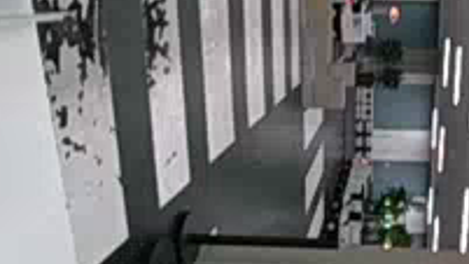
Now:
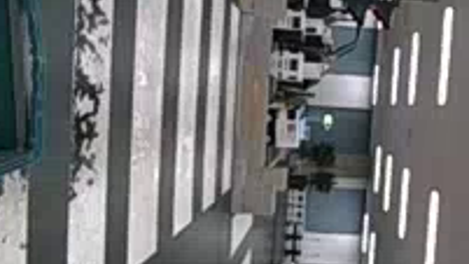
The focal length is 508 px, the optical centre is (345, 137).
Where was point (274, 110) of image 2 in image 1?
[338, 5]
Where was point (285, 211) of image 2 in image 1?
[354, 108]
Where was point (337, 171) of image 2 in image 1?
[404, 67]
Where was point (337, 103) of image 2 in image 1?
out of view
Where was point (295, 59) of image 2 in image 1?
out of view
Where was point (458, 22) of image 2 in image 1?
out of view
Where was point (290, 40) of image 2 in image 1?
out of view
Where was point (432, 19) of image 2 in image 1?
out of view
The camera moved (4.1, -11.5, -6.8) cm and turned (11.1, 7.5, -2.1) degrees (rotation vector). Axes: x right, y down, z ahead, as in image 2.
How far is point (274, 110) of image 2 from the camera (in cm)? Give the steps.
In image 1: (338, 5)
Lens distortion: small
Corrected for the turn = (338, 5) rotated by (-11.1, -7.5, 2.1) degrees = (275, 104)
Disparity in y = 104 - 110 = -6 px, too small to triangulate
Depth by eye: about 916.4 cm
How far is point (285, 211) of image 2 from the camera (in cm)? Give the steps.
In image 1: (354, 108)
Lens distortion: small
Corrected for the turn = (354, 108) rotated by (-11.1, -7.5, 2.1) degrees = (286, 206)
Disparity in y = 206 - 211 = -5 px, too small to triangulate
Depth by eye: about 1397.9 cm
